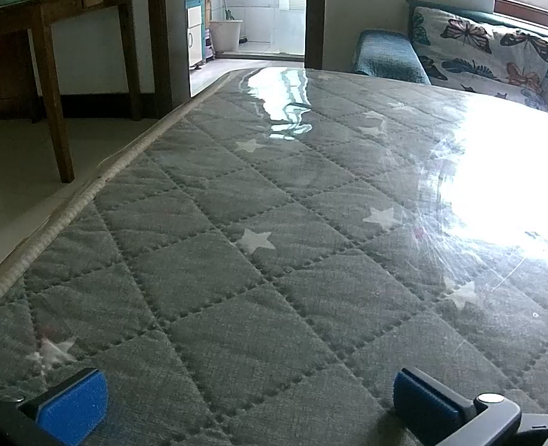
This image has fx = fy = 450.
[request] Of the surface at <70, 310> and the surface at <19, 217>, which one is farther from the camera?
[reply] It would be the surface at <19, 217>.
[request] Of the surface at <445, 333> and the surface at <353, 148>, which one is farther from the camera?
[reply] It would be the surface at <353, 148>.
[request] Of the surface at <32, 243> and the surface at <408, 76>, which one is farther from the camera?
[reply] It would be the surface at <408, 76>.
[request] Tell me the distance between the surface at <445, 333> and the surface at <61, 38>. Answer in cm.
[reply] It's about 251.4cm.
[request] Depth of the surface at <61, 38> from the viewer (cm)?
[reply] Somewhere near 209.5cm.
